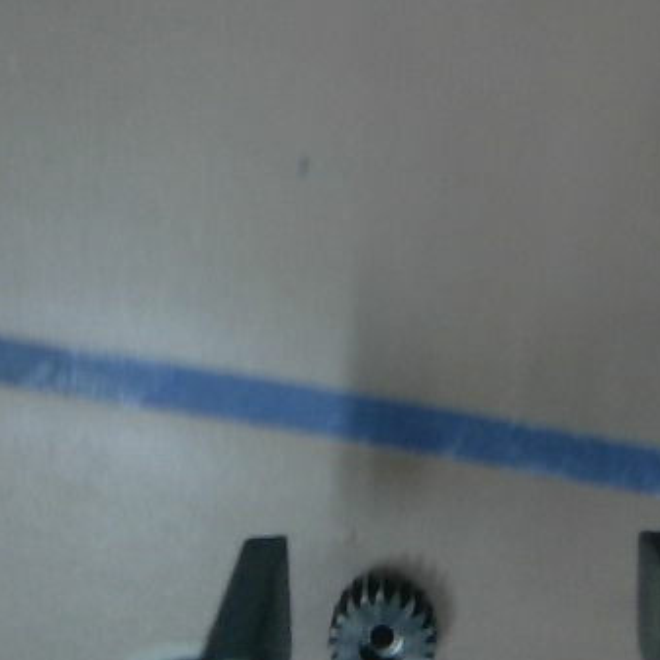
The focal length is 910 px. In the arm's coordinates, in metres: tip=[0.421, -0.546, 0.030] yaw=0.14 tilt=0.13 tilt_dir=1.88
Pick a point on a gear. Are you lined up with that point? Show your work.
Gear: at (382, 631)
Where the gripper would land: (454, 529)
Gap right in the picture: about -0.016 m
Gap up in the picture: about -0.021 m
Picture right, in the arm's axes = (cos(yaw), sin(yaw)) = (cos(0.14), sin(0.14)) = (0.990, 0.140)
Picture up, in the arm's axes = (-sin(yaw), cos(yaw)) = (-0.140, 0.990)
Move = gap right * picture right + gap up * picture up = -0.016 * (0.990, 0.140) + (-0.021) * (-0.140, 0.990) = (-0.013, -0.023) m
Goal = tip + move = (0.421, -0.546) + (-0.013, -0.023) = (0.408, -0.569) m
Length of the move = sqrt((-0.013)^2 + (-0.023)^2) = 0.026 m
Lined up (within 0.02 m)? 0.026 >= 0.02, so no
